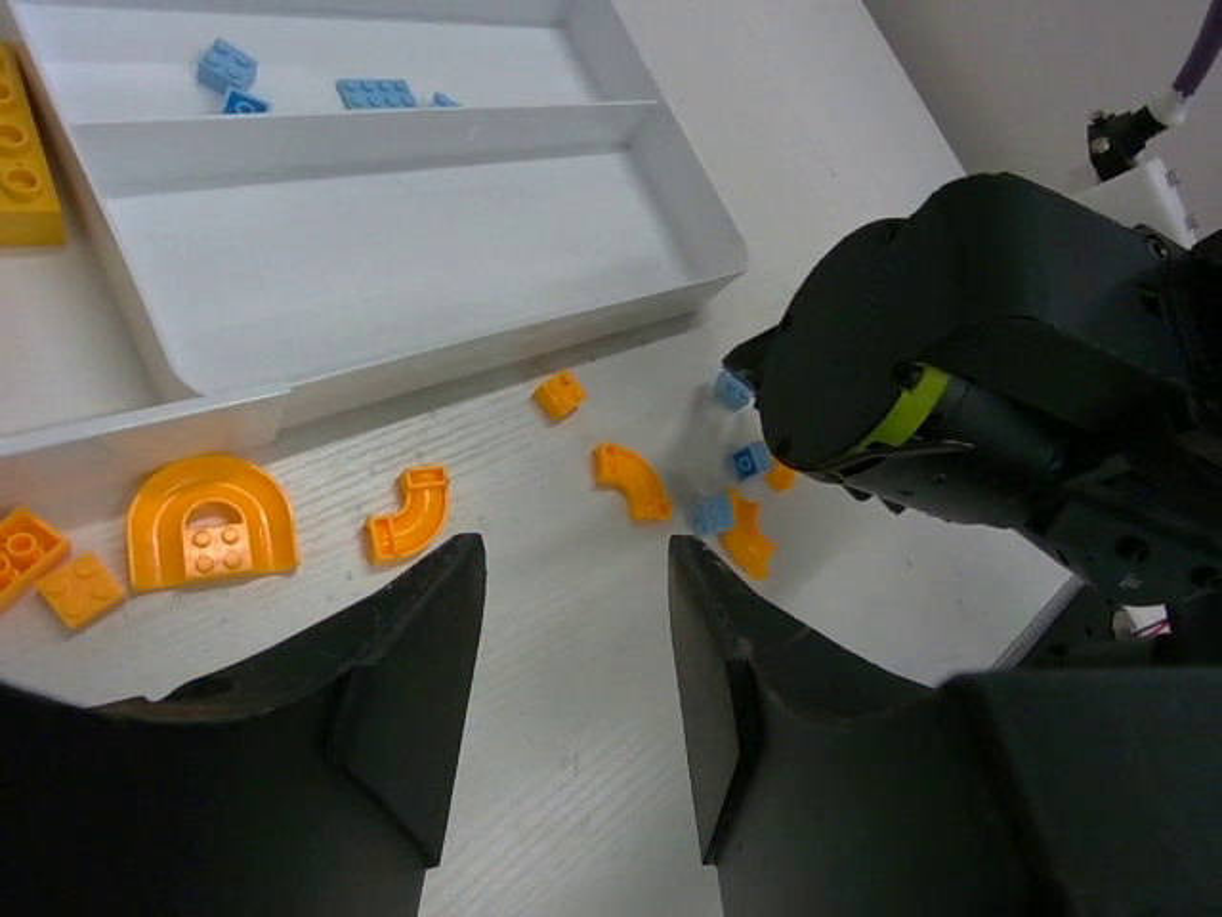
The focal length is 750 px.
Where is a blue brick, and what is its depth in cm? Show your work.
Location: (222, 67)
Edge pixels: (214, 91), (239, 50)
Size in the image = √((239 - 214)² + (91 - 50)²) = 48 px
Real size ≈ 1.9 cm
Distance = focal length · real size / size in the image = 750 · 1.9 / 48 = 29.7 cm
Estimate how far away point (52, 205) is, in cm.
22.9
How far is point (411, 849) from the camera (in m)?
0.10
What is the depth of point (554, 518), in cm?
30.6
